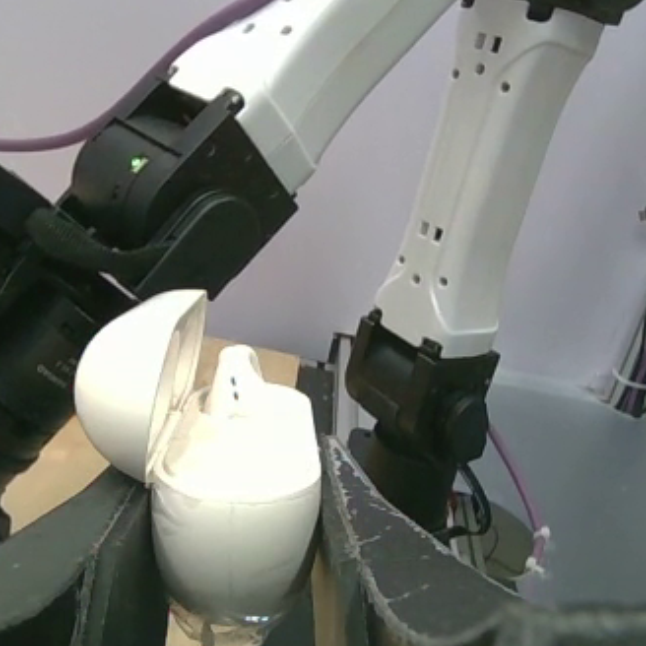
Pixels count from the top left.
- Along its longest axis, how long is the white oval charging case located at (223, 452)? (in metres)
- Roughly 0.050 m.
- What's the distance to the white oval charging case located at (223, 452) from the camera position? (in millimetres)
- Roughly 110 mm.
